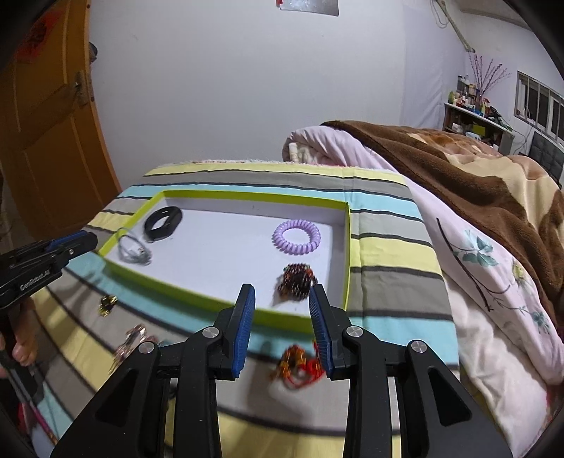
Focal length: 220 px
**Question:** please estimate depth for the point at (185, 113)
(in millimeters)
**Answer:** 1028 mm

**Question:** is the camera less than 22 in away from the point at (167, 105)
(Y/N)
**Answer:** N

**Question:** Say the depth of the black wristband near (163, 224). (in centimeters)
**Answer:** 25.7 cm

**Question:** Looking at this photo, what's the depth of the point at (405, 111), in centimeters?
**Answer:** 136.1 cm

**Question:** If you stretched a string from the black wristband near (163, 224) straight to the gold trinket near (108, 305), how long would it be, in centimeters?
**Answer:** 12.9 cm

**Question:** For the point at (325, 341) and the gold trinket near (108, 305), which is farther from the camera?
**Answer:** the gold trinket near (108, 305)

